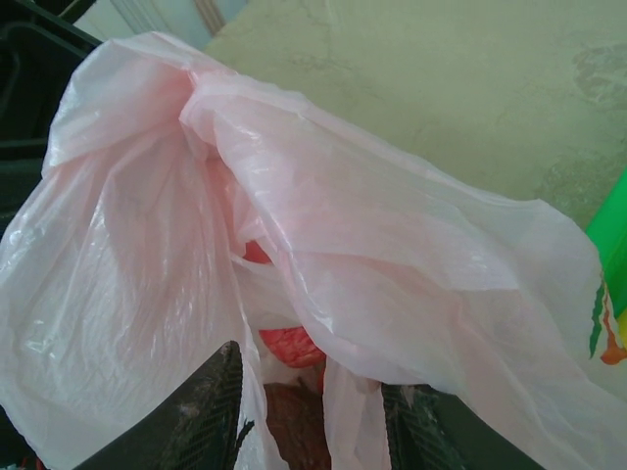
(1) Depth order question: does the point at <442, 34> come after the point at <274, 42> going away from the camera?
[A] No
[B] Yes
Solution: [A] No
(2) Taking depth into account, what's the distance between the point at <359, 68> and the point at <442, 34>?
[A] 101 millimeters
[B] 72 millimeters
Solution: [A] 101 millimeters
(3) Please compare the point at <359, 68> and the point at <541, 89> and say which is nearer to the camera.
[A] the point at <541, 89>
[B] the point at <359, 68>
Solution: [A] the point at <541, 89>
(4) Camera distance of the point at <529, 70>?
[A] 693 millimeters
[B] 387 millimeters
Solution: [B] 387 millimeters
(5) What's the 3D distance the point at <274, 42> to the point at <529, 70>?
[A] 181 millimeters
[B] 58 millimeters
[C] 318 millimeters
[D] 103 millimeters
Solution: [C] 318 millimeters
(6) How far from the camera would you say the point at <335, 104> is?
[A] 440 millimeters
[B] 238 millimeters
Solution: [A] 440 millimeters
